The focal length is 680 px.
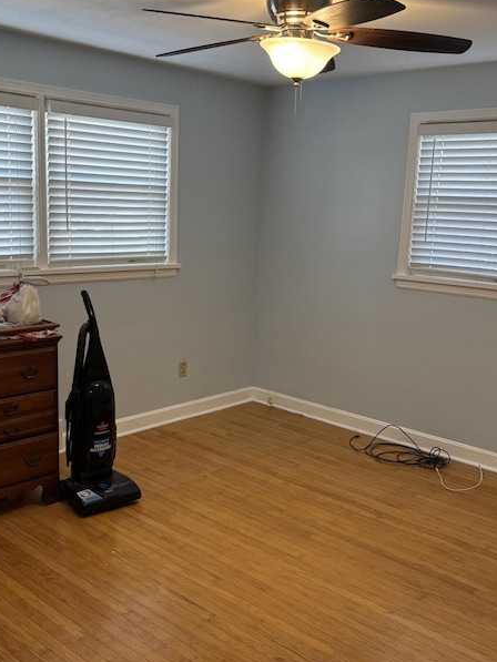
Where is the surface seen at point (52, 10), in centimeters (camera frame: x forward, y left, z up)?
(318, 90, 147)

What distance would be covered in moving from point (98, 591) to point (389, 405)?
2598 millimetres

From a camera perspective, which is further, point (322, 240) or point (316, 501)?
point (322, 240)

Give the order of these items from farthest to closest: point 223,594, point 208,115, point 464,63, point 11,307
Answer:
point 208,115 → point 464,63 → point 11,307 → point 223,594

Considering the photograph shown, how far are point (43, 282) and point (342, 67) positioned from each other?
2217 mm

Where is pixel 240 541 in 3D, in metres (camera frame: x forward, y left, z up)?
(3.25, 0.04, -1.01)

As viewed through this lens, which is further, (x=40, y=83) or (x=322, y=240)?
(x=322, y=240)

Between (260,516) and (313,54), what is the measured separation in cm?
221

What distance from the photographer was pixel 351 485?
3969 millimetres

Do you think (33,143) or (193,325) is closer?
(33,143)

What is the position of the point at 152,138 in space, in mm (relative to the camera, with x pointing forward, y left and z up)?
(4527, 632, 1267)

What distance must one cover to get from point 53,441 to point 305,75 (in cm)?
215

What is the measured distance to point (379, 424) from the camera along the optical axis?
4796 mm

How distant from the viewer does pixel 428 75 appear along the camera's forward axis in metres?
4.32

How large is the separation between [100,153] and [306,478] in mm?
2351

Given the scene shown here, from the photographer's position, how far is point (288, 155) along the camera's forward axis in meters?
5.13

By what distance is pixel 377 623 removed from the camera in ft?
8.70

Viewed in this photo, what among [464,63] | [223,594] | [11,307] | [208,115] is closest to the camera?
[223,594]

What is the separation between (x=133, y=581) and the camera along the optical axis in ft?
9.37

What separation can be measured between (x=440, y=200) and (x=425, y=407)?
4.42 ft

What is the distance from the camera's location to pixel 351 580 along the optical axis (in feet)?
9.68

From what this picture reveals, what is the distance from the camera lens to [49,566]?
2.94m

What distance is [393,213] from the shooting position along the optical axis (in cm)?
460
